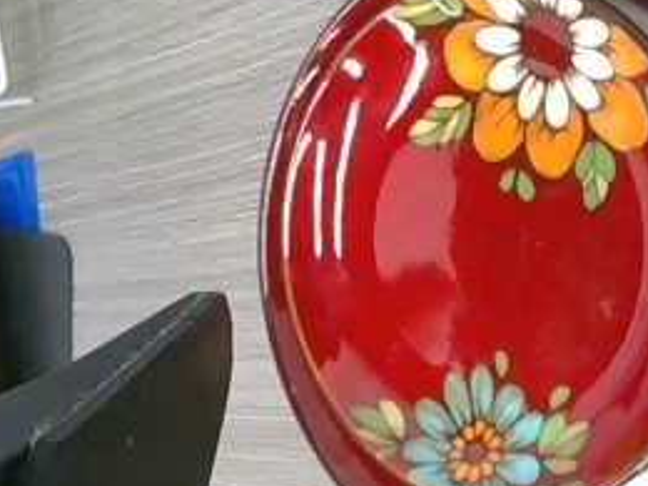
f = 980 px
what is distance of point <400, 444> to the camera 30.8 centimeters
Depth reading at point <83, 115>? 47.0 centimeters
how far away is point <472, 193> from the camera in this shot 29.2 centimeters
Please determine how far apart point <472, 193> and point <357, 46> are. 6.2 centimeters
